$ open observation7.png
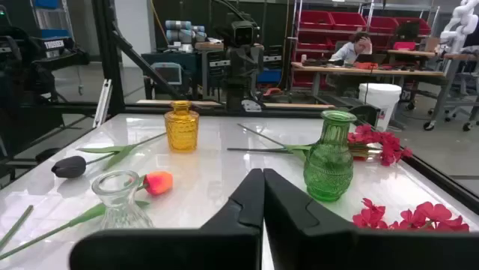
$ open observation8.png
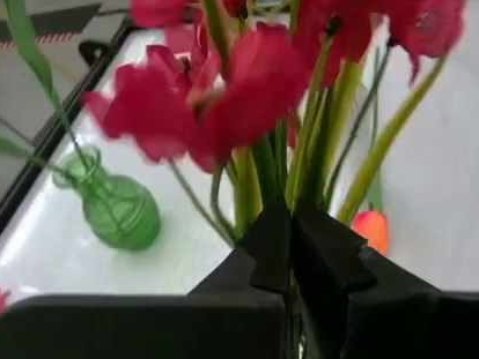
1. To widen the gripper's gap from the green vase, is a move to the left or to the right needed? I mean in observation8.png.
right
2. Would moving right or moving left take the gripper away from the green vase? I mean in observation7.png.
left
